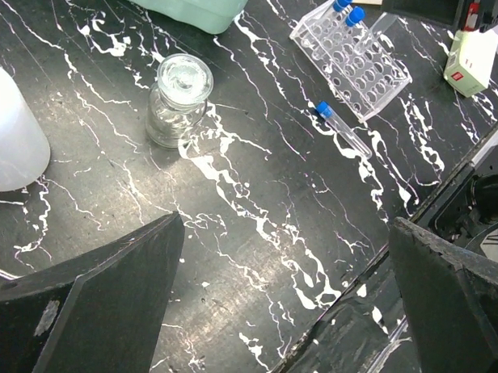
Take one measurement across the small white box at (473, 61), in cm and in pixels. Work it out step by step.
Real size ≈ 6.4 cm
Edge pixels: (448, 56), (492, 66)
Size in pixels = √((492 − 448)² + (66 − 56)²) = 45 px
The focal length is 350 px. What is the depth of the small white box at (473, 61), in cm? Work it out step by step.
Distance from the camera = focal length × real size ÷ size in pixels = 350 × 6.4 ÷ 45 = 49.8 cm
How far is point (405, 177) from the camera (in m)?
0.427
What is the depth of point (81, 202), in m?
0.276
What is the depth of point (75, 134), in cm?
28.5
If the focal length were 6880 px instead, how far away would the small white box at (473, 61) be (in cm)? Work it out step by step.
Distance from the camera = focal length × real size ÷ size in pixels = 6880 × 6.4 ÷ 45 = 978.5 cm
